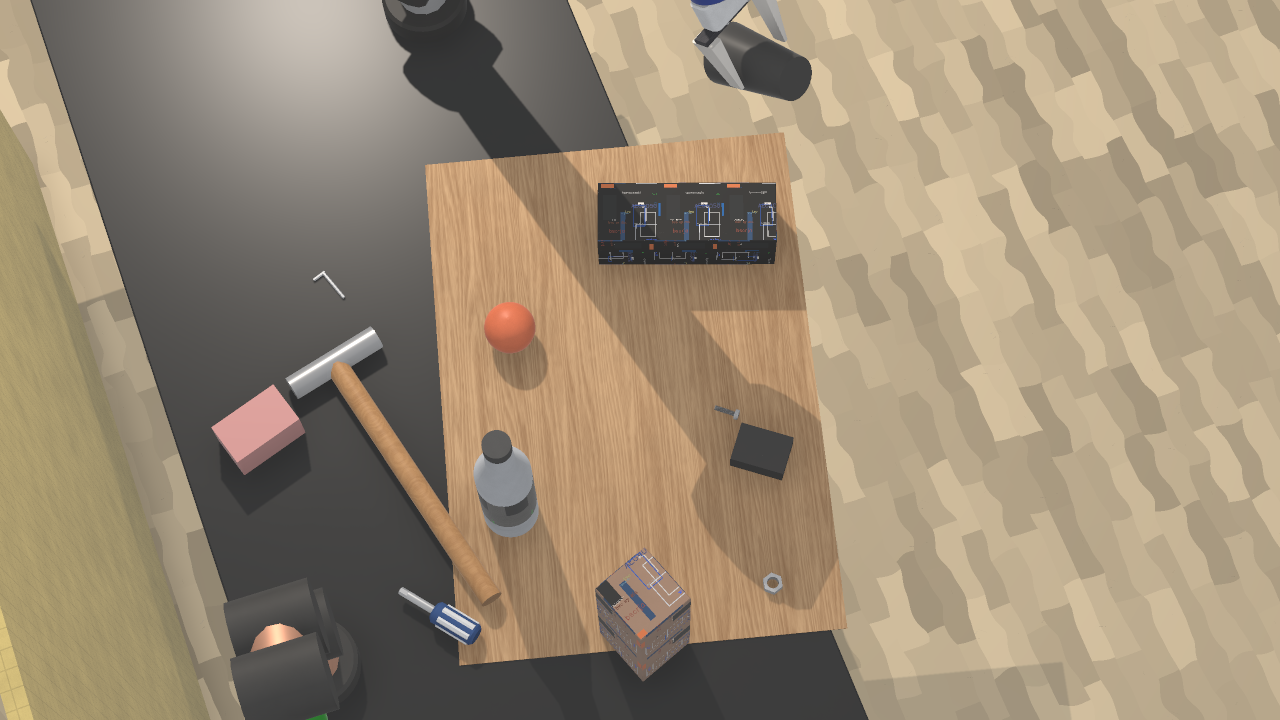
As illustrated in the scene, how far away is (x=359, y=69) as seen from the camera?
9.024ft

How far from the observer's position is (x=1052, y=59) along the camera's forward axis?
11.554ft

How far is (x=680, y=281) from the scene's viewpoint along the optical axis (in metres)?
2.652

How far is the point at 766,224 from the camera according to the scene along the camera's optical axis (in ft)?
8.530

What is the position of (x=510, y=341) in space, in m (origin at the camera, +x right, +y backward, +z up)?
(-0.142, -2.581, 0.020)

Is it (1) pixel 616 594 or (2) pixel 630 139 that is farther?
(2) pixel 630 139

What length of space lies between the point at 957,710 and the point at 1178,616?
0.334 m

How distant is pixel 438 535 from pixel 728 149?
0.562m

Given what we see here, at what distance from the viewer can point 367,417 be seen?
2575 millimetres

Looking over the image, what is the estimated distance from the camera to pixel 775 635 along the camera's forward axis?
2.512 meters

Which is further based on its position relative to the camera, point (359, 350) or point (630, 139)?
point (630, 139)

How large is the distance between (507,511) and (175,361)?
443mm

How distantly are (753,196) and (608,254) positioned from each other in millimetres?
174

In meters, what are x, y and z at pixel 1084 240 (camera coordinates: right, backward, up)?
(0.644, -3.420, 0.173)

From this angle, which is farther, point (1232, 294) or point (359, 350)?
point (1232, 294)

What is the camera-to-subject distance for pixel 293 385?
8.487 feet

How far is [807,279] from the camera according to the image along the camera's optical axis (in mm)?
3404

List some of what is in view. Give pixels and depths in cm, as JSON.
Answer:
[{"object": "box", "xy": [686, 223], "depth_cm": 260.2}, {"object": "ball", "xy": [509, 327], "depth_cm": 257.7}]
